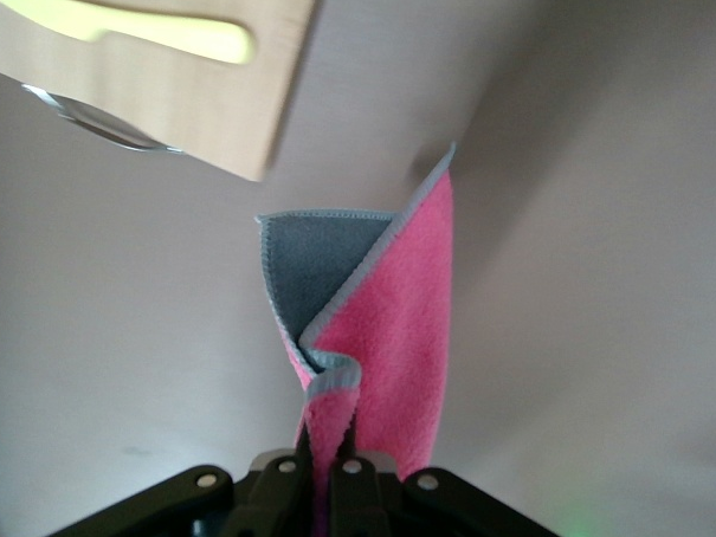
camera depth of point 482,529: 9.3cm.
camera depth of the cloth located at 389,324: 18.0cm.
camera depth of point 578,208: 31.8cm.
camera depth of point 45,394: 58.3cm.
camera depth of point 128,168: 36.0cm.
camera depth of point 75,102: 32.8cm.
